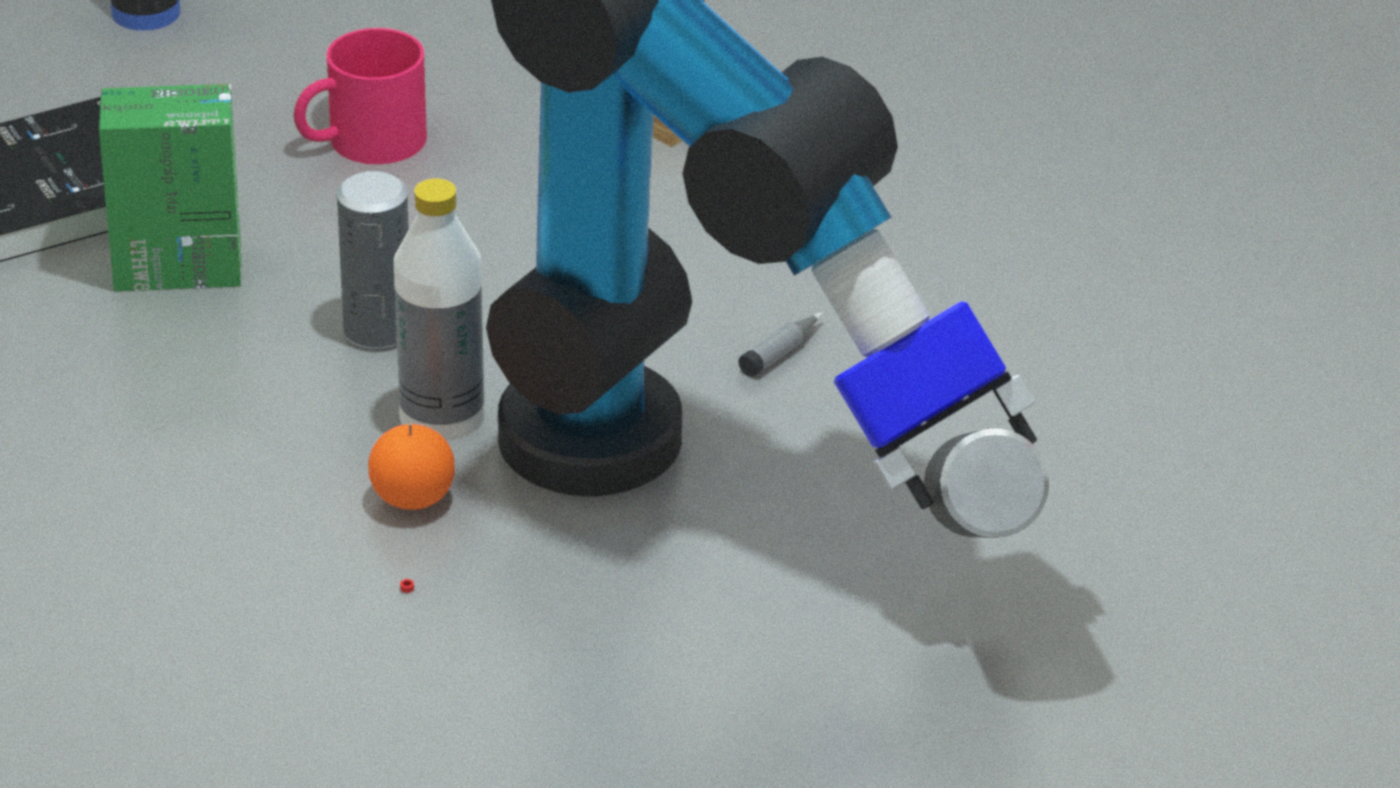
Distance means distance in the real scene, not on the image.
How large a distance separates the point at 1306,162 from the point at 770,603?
28.70 inches

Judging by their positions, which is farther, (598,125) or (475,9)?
(475,9)

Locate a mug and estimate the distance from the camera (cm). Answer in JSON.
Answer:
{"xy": [371, 97], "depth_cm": 330.4}

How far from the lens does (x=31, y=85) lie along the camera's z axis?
3.433m

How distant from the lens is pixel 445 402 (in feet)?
9.923

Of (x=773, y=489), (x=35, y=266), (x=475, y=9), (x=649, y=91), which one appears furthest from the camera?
(x=475, y=9)

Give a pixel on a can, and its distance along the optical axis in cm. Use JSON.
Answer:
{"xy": [370, 255], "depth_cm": 308.0}

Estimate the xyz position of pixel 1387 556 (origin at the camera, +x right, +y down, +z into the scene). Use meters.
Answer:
(0.496, 0.117, 2.950)

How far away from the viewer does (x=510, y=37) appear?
2.797 m

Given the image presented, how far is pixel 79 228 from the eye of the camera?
10.649ft

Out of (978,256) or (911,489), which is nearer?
(911,489)

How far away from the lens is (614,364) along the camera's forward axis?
2.923m

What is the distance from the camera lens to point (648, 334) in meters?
2.951

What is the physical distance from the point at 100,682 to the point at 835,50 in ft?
3.237

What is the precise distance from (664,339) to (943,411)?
0.259 meters

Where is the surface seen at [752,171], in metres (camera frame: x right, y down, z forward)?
(0.036, -0.151, 2.775)

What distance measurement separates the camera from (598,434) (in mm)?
2992

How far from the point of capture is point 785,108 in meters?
2.786

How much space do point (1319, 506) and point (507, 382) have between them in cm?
61.6
